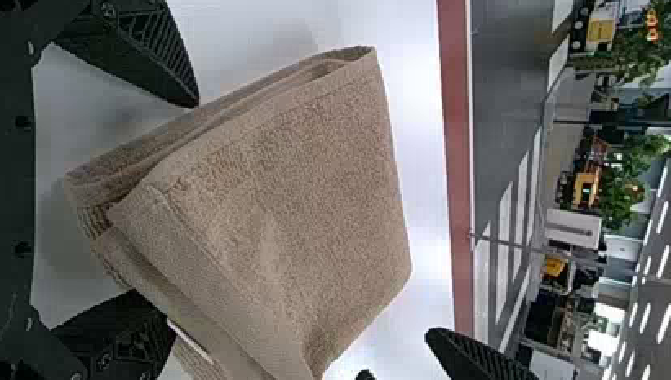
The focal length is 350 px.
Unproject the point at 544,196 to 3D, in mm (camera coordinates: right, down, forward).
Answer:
(4011, 124, 6794)

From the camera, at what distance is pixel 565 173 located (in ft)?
26.373

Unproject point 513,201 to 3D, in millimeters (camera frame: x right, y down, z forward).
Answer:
(2414, 154, 4809)

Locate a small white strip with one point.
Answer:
[190, 341]

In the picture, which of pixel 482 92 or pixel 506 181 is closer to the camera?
pixel 482 92

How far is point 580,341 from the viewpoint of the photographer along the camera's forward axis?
7.229 m

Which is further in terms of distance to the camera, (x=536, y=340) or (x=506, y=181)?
(x=536, y=340)

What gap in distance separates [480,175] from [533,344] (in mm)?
5683

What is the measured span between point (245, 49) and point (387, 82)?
16.1 cm

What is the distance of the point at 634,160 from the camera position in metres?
7.820

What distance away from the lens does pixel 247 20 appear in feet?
0.688

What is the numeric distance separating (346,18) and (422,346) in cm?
46.0

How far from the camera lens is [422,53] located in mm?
375

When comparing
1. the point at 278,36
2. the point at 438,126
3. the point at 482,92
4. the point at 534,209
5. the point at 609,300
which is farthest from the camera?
the point at 609,300

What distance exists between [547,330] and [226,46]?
30.046 feet

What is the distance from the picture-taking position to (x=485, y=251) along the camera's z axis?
405.9 cm

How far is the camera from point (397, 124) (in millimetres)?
361

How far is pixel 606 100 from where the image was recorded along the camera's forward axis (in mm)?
7655
